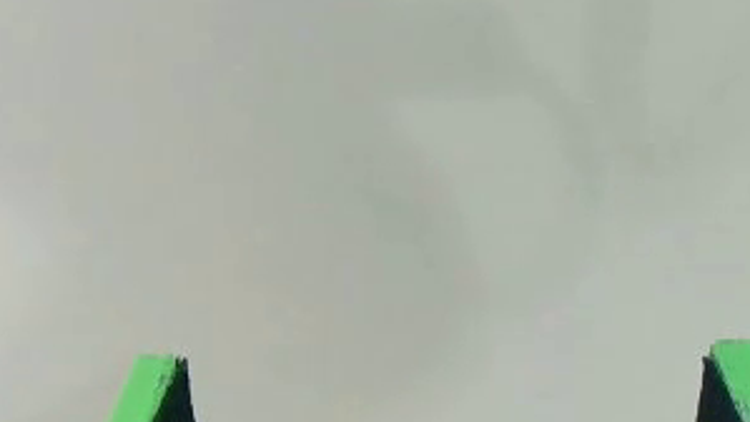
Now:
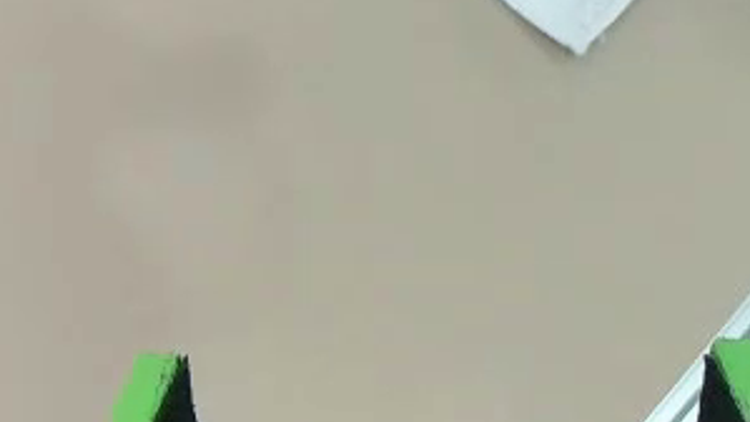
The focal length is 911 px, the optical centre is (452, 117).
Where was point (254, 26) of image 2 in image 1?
[311, 143]
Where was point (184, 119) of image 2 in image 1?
[220, 272]
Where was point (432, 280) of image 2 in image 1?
out of view
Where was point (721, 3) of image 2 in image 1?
out of view
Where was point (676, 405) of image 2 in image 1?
out of view
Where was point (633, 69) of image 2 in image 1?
out of view
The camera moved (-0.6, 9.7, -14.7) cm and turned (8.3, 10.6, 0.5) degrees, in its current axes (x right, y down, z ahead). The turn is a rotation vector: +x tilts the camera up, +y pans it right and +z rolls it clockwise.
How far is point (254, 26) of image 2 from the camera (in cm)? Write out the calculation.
Same point in image 1: (311, 143)
Lens distortion: small
With the camera's turn undone = (311, 143) rotated by (-8.3, -10.6, -0.5) degrees = (128, 284)
Shift in y = 284 - 26 = 258 px
Pixels from centre = 284 - 117 = 167 px
Depth = (focal length × move down - pixels from centre × move ahead) / shift = (911 × 9.7 - 167 × (-14.7)) / 258 = (8836.7 - (-2454.9)) / 258 = 11291.6 / 258 = 43.8 cm
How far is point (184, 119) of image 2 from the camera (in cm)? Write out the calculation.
Same point in image 1: (220, 272)
Lens distortion: too large to triangulate
Estimated depth ≈ 42.4 cm
